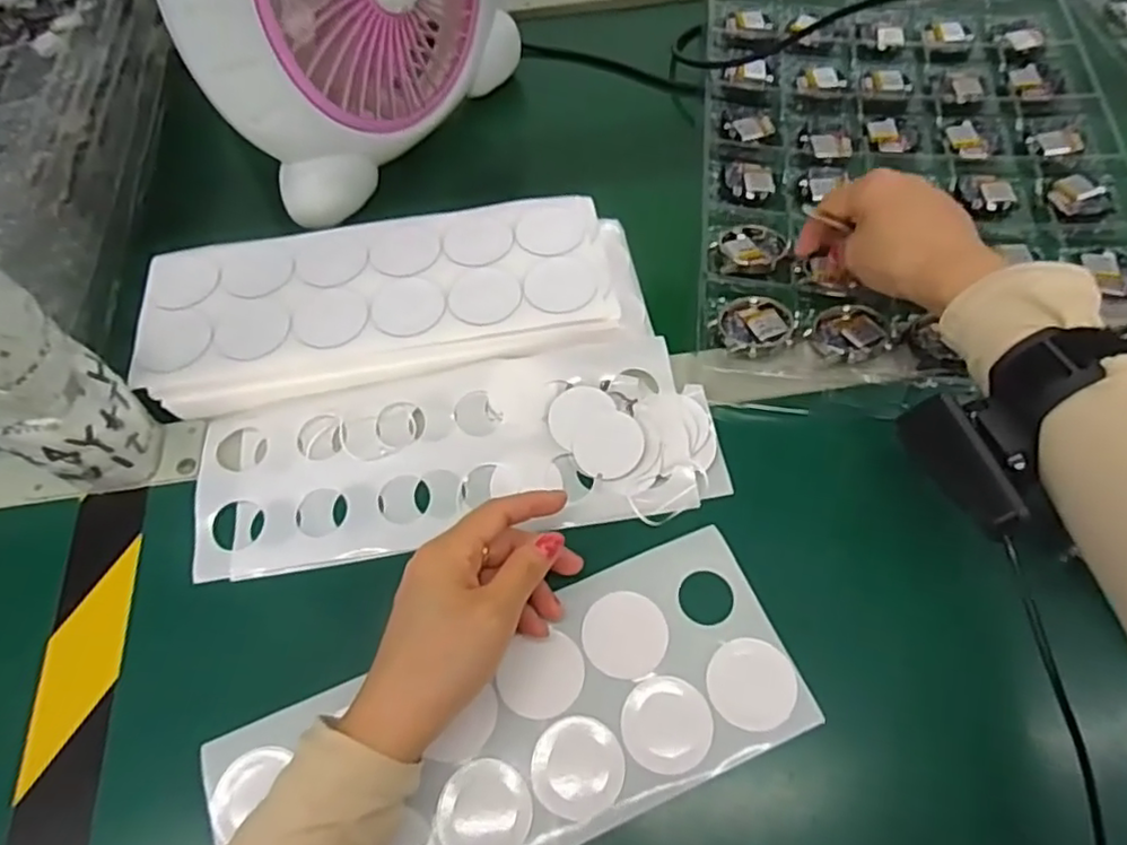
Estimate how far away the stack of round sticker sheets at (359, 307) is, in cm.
44.4
